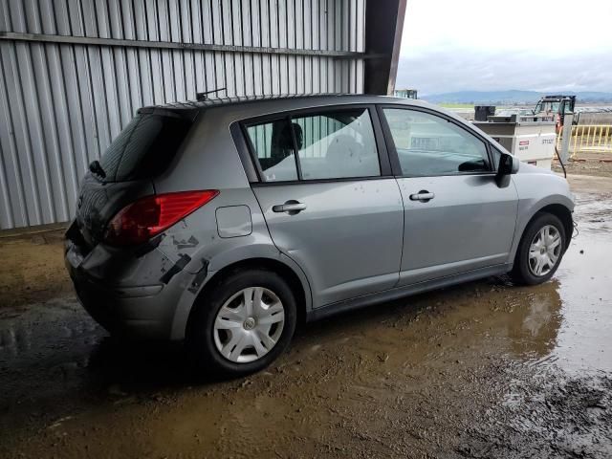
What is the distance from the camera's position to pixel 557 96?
1334 cm

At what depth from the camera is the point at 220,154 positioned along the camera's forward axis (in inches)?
111

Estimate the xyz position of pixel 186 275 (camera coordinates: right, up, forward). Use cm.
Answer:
(-65, -25, 267)

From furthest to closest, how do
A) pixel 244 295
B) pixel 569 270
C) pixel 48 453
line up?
pixel 569 270 → pixel 244 295 → pixel 48 453

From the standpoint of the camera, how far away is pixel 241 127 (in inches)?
116

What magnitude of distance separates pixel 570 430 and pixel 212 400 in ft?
6.28

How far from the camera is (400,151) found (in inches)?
138

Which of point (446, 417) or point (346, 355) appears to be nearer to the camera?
point (446, 417)

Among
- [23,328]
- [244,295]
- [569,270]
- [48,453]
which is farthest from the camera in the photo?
[569,270]

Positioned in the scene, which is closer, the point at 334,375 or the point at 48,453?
the point at 48,453

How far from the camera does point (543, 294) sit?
4324 millimetres

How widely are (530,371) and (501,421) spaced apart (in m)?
0.63

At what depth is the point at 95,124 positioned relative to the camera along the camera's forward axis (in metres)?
6.92

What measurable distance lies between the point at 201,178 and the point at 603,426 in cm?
251

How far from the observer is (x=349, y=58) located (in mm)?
8906

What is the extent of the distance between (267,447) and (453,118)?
276cm

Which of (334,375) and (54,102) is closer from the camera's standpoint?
(334,375)

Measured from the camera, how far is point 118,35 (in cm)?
671

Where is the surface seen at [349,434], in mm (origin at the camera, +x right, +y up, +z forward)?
(222, -1048, 2496)

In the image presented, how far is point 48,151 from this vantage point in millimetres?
6625

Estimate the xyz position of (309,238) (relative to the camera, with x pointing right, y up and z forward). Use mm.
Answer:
(21, -56, 3033)

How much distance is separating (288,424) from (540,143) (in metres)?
8.12

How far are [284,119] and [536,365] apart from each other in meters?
2.26
